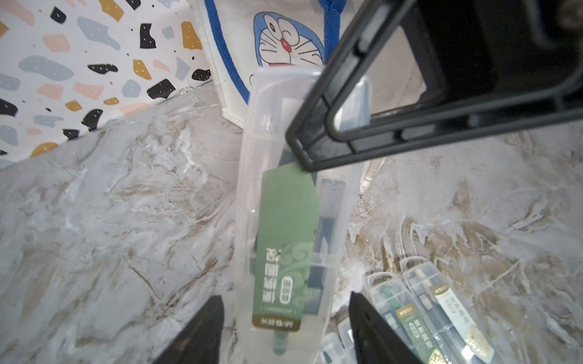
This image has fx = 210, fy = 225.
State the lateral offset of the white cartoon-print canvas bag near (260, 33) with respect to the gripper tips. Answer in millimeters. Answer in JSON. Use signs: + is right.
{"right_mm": -32}
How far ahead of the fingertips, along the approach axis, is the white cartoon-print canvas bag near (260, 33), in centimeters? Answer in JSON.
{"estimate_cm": 21.8}
